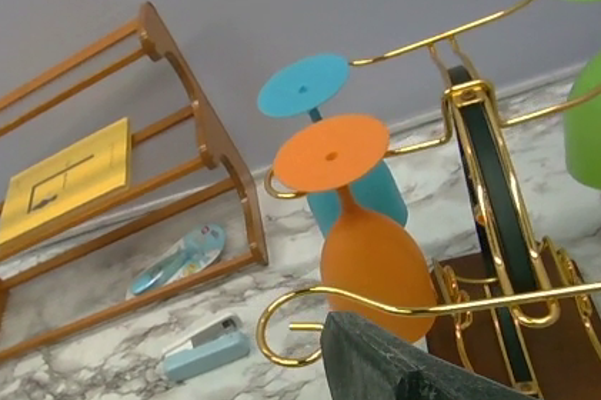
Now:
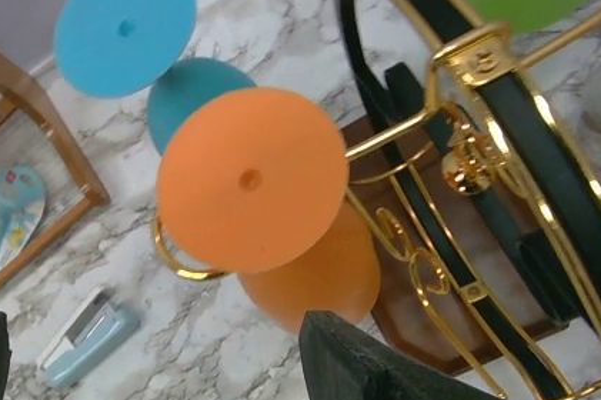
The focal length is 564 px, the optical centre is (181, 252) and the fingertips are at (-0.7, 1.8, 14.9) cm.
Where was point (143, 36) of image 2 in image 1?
[310, 93]
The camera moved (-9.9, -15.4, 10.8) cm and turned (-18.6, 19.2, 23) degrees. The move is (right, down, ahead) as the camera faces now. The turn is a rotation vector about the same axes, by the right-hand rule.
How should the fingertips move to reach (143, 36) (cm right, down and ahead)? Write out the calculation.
Match in image 1: (310, 93)
Lens distortion: small
Corrected for the turn = (310, 93) rotated by (18.6, -19.2, -23) degrees = (1, -136)
Shift in y = -136 - 36 = -172 px
Pixels from centre = -136 - 252 = -388 px
Depth = (focal length * move down - pixels from centre * move ahead) / shift = (564 * (-15.4) - (-388) * 10.8) / (-172) = (-8685.6 - (-4190.4)) / (-172) = -4495.2 / (-172) = 26.1 cm
Right of the camera = (x - centre x) * depth / focal length = (143 - 181) * 26.1 / 564 = -1.8 cm
Down from the camera = (y - centre y) * depth / focal length = (36 - 252) * 26.1 / 564 = -10.0 cm
From the fingertips = (right, down, depth) - fingertips = (-1.8, -10.0, 26.1) - (-0.7, 1.8, 14.9) = (-1.1, -11.8, 11.2) cm
Between the fingers? no
